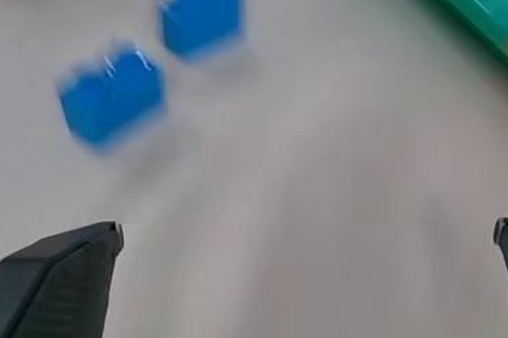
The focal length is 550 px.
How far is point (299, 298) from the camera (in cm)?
15.3
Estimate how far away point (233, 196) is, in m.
0.176
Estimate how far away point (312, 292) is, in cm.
15.5
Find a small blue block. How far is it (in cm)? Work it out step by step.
Pixel: (199, 20)
Endpoints: (162, 32), (242, 0)
Span in the image = sqrt((242 - 162)**2 + (32 - 0)**2) = 86 px
Physical span ~ 3.4 cm
Distance = focal length * physical span / span in the image = 550 * 3.4 / 86 = 21.7 cm
